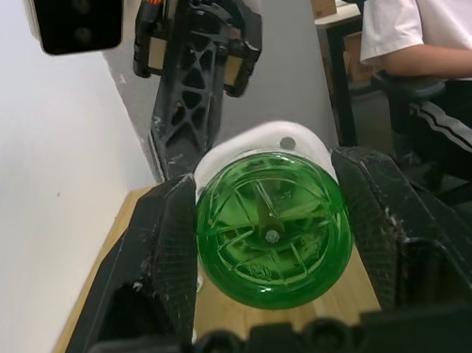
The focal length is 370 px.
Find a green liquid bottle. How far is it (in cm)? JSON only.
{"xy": [275, 237], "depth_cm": 9.8}
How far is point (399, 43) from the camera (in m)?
0.861
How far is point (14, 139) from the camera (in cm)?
39.2
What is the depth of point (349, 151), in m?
0.097
